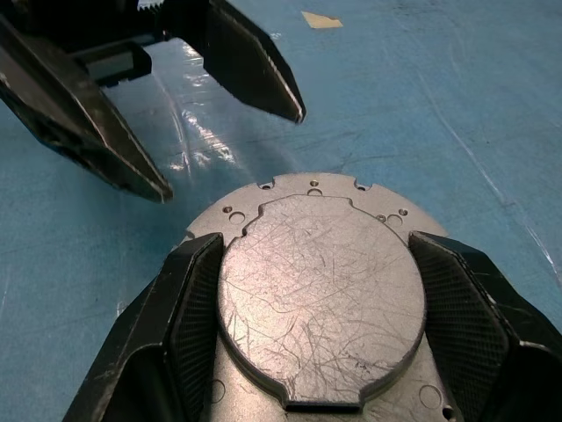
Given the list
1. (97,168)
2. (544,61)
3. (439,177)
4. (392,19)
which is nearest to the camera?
(97,168)

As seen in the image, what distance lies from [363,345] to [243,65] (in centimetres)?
10.2

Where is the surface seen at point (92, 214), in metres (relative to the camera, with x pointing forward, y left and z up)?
(0.159, 0.084, -0.001)

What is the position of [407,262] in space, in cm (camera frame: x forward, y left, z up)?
(9.0, -3.4, -1.3)

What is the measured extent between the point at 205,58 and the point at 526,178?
165 millimetres

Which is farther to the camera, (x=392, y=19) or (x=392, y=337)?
(x=392, y=19)

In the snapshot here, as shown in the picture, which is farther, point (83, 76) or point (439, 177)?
point (439, 177)

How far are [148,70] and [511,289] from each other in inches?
5.87

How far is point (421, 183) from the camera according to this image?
0.172m

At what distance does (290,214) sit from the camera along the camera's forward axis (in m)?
0.101

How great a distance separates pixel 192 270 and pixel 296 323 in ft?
0.085

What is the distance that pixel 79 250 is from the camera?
0.488ft

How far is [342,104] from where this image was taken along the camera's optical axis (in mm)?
205

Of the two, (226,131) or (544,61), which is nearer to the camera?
(226,131)

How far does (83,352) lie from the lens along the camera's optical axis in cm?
12.5

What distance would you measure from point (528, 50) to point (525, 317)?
0.843 ft

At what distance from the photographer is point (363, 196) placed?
0.112 metres

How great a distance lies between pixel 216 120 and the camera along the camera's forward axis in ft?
0.646

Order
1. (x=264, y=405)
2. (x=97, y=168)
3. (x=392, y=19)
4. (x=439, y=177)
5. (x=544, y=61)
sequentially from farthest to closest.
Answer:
(x=392, y=19), (x=544, y=61), (x=439, y=177), (x=97, y=168), (x=264, y=405)

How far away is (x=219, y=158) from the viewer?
0.593 ft

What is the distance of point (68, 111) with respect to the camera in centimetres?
8.7

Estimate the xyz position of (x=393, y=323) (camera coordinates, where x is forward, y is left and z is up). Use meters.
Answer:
(0.078, -0.026, -0.025)

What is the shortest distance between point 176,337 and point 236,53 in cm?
10.2
